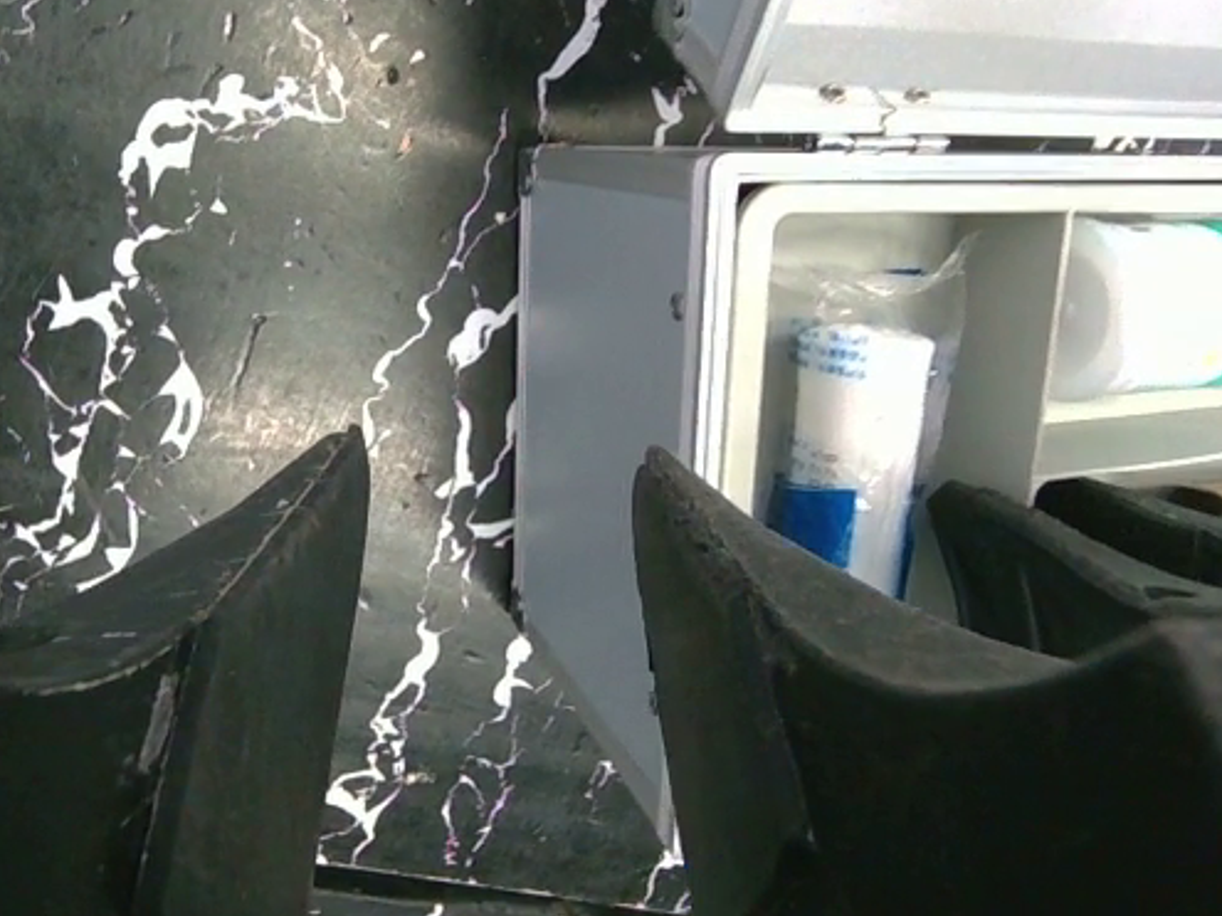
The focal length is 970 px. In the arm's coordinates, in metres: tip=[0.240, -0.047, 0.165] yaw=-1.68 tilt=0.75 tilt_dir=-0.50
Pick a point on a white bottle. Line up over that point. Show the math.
White bottle: pixel (1193, 304)
Where the gripper would land: (335, 311)
Error right in the picture ≈ 0.180 m
Error up in the picture ≈ 0.013 m
Picture right, in the arm's axes = (cos(yaw), sin(yaw)) = (cos(-1.68), sin(-1.68)) = (-0.109, -0.994)
Picture up, in the arm's axes = (-sin(yaw), cos(yaw)) = (0.994, -0.109)
Move = error right × picture right + error up × picture up = 0.180 × (-0.109, -0.994) + 0.013 × (0.994, -0.109) = (-0.007, -0.180) m
New position = tip + move = (0.240, -0.047) + (-0.007, -0.180) = (0.233, -0.227) m
Distance to move = √((-0.007)² + (-0.180)²) = 0.180 m
Lined up already (within 0.02 m)? 0.180 ≥ 0.02, so no
